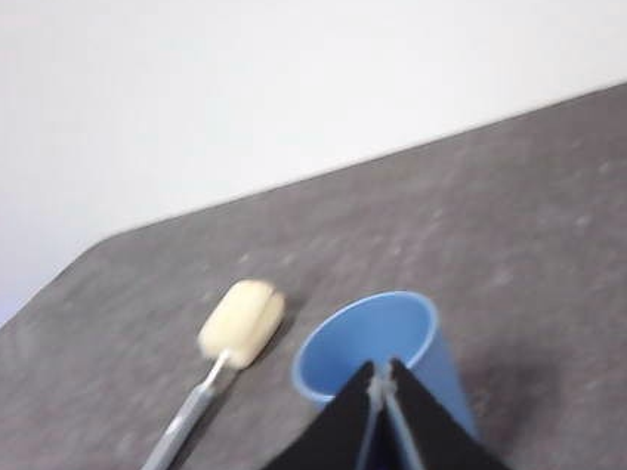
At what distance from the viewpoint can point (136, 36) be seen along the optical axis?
893 mm

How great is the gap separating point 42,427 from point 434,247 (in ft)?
1.39

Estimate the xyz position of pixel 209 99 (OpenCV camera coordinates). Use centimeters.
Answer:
(-13.7, -18.0, 91.4)

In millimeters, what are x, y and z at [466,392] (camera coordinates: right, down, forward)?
(101, 104, 430)

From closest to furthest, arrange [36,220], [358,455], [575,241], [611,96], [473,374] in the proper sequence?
[358,455] < [473,374] < [575,241] < [611,96] < [36,220]

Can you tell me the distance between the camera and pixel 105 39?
35.92 inches

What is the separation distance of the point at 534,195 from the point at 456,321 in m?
0.17

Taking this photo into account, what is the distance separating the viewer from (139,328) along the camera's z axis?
77.1 centimetres

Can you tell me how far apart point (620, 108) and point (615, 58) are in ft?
0.25

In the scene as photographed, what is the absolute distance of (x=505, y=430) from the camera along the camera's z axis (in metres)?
0.39

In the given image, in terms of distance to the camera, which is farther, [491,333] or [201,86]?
[201,86]

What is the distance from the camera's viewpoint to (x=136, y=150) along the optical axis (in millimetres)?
1009

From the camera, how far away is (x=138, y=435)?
58.8 centimetres

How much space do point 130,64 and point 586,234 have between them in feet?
2.15

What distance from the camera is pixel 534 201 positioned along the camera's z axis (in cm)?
58.6

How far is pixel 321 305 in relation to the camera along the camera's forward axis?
24.38 inches

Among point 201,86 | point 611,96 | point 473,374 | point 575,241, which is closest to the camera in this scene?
point 473,374

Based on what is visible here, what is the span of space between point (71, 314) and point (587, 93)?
2.300 ft

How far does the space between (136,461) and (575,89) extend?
1.920ft

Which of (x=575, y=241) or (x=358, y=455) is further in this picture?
(x=575, y=241)

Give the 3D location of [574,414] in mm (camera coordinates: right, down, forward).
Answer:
(151, 104, 372)

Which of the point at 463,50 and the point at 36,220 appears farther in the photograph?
the point at 36,220

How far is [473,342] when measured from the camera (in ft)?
1.54
